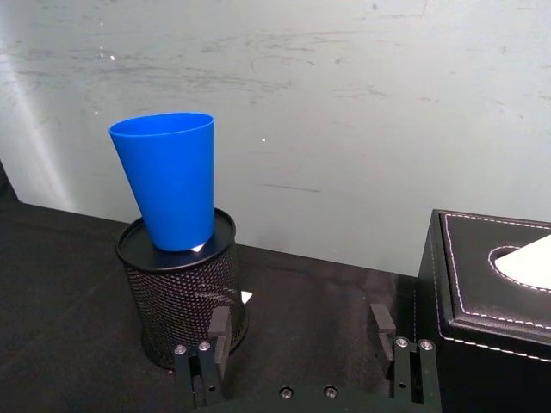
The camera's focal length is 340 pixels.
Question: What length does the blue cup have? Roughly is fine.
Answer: 4 in

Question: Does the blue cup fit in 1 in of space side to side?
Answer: No

